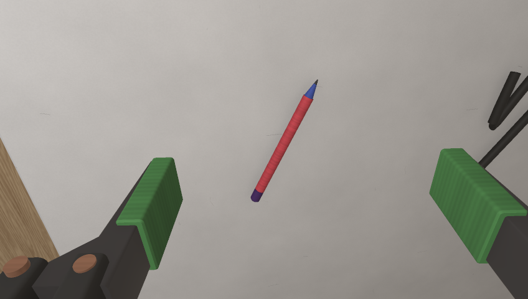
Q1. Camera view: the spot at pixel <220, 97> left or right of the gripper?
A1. left

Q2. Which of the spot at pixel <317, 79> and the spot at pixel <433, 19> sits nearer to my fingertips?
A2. spot at pixel <317, 79>

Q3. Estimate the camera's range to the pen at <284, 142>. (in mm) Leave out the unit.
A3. 212

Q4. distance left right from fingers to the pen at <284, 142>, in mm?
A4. 2 to the left

